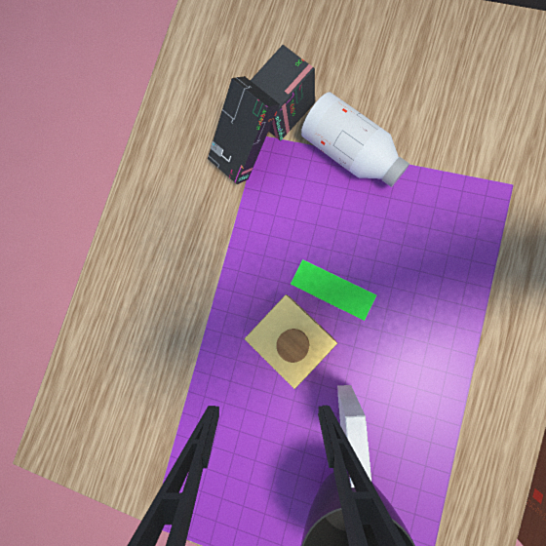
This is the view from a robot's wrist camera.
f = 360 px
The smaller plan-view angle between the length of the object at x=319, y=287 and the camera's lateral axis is 27 degrees.
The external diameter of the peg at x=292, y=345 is 31 millimetres.
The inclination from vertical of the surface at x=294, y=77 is 90 degrees.
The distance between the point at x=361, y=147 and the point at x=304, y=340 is 207 millimetres.
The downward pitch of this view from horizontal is 81 degrees.
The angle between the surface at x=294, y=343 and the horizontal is 0 degrees.
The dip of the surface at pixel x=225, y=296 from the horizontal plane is 0 degrees.
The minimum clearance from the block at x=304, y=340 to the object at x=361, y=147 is 153 millimetres.
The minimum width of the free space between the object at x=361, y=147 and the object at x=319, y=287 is 110 millimetres.
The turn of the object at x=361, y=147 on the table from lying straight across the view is 40 degrees.
